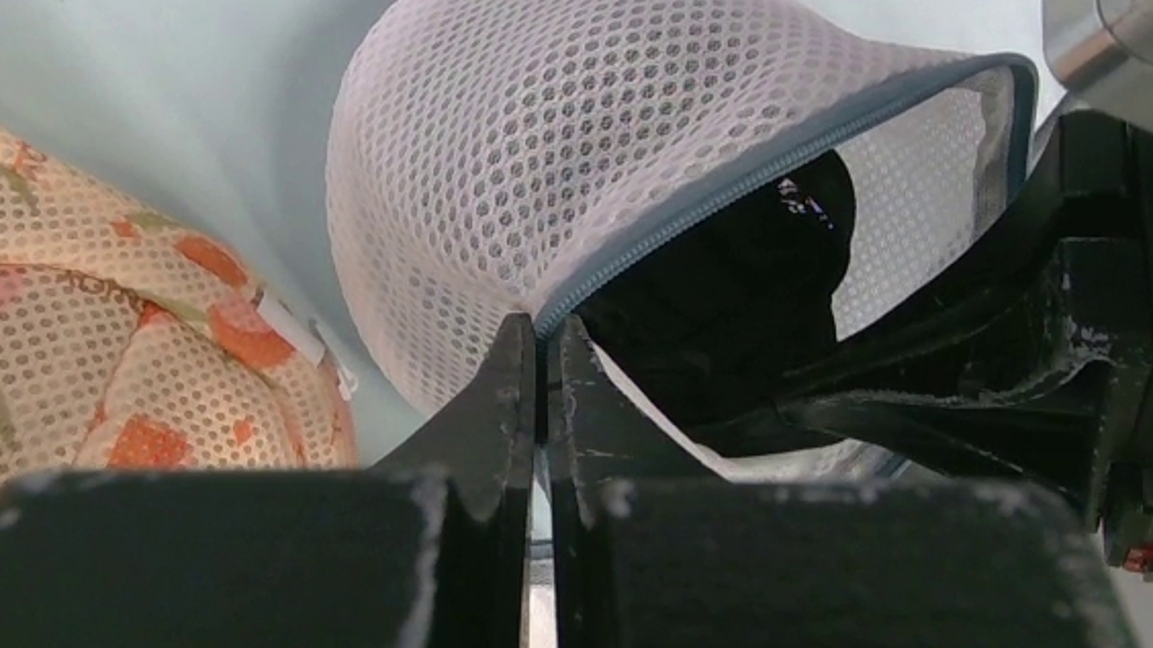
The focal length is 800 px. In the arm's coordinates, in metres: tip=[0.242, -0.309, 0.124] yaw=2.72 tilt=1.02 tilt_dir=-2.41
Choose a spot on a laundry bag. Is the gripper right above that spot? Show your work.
Laundry bag: at (587, 127)
Going straight down, the gripper lands at: (451, 318)
Error right in the image ≈ 0.013 m
Error up in the image ≈ 0.040 m
Image right, in the arm's axes = (cos(yaw), sin(yaw)) = (cos(2.72), sin(2.72)) = (-0.912, 0.409)
Image up, in the arm's axes = (-sin(yaw), cos(yaw)) = (-0.409, -0.912)
Move = error right × image right + error up × image up = 0.013 × (-0.912, 0.409) + 0.040 × (-0.409, -0.912) = (-0.028, -0.031) m
New position = tip + move = (0.242, -0.309) + (-0.028, -0.031) = (0.214, -0.340) m
Length of the move = √((-0.028)² + (-0.031)²) = 0.042 m
Lined up (within 0.02 m)? 0.042 ≥ 0.02, so no
